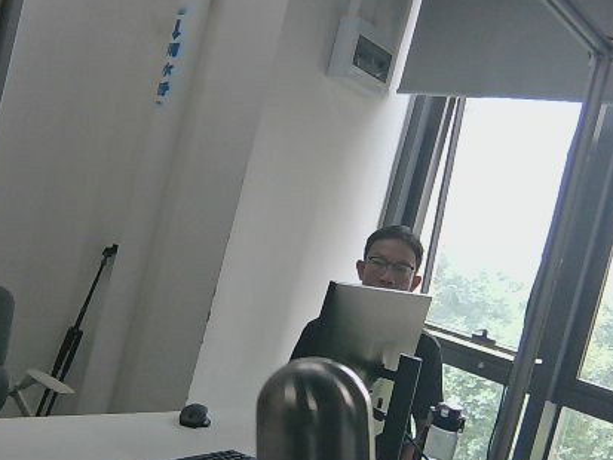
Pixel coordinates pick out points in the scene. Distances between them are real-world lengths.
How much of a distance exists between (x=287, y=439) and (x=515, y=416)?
1379 millimetres

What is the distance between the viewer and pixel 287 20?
250.0 centimetres

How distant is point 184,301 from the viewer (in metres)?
2.541

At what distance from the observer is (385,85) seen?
294.5cm

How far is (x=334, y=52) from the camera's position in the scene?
271.8 centimetres

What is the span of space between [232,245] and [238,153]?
335 mm

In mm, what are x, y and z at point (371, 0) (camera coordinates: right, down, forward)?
(262, -926, 2836)

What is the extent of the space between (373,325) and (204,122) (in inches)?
60.53

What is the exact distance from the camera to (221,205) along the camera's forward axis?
251.4 centimetres

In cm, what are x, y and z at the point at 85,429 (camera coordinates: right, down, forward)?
(-48.7, 44.0, 148.8)

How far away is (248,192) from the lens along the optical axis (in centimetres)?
249.9

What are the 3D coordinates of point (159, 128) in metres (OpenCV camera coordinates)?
(-0.565, -0.391, 2.637)

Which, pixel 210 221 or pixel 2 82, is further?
pixel 210 221

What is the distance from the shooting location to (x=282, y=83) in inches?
99.89

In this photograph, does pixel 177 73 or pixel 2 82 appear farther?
pixel 177 73

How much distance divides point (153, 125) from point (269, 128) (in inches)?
18.69

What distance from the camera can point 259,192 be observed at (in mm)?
2541

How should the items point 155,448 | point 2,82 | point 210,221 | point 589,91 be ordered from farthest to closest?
point 210,221 > point 155,448 > point 589,91 > point 2,82

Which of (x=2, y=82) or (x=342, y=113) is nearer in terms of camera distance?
(x=2, y=82)

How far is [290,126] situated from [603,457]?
1759mm

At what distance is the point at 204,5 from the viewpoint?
2.641 meters

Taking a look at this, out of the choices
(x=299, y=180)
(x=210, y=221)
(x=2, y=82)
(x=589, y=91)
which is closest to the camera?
(x=2, y=82)

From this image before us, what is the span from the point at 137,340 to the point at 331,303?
5.583 feet
